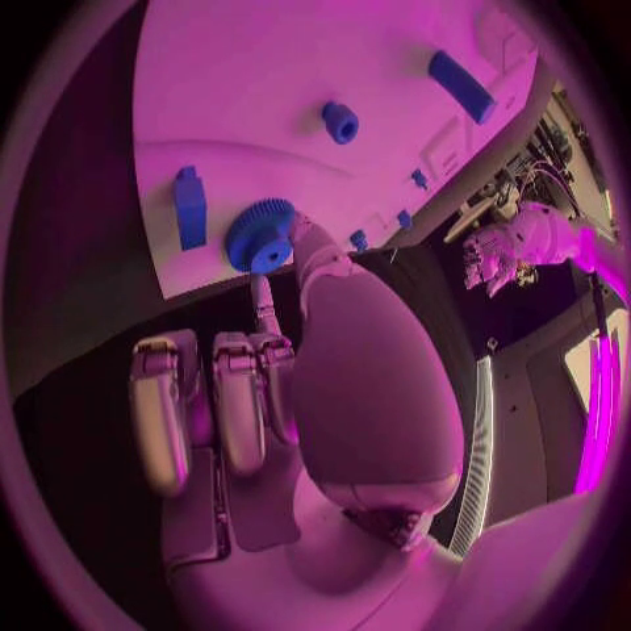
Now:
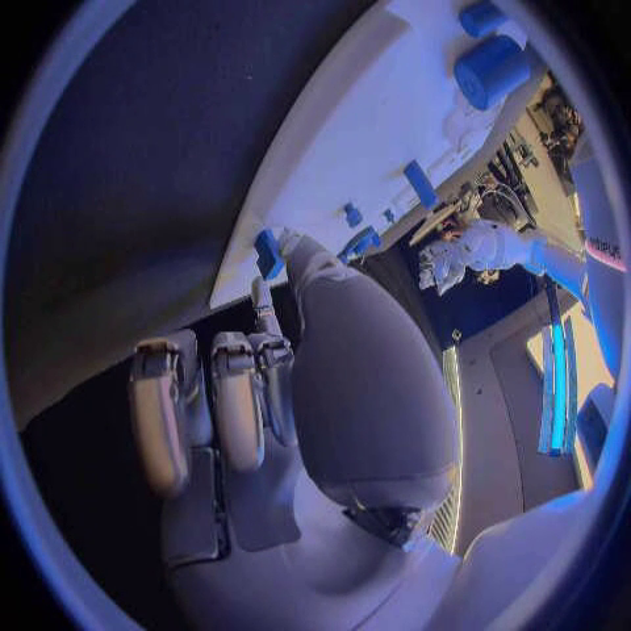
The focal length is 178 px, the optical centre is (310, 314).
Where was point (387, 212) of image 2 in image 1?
[418, 174]
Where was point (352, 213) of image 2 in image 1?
[339, 111]
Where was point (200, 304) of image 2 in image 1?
[151, 292]
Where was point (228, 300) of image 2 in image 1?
[187, 288]
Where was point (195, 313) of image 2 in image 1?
[151, 304]
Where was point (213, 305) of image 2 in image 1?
[168, 294]
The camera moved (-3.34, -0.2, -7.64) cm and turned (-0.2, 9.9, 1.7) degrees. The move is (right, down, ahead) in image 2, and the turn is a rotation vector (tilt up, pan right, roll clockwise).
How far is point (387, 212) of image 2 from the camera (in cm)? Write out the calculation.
In image 1: (418, 174)
Lens distortion: too large to triangulate
Estimated depth ≈ 25.5 cm
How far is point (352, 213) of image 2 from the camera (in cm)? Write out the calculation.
In image 1: (339, 111)
Lens distortion: too large to triangulate
Estimated depth ≈ 13.1 cm
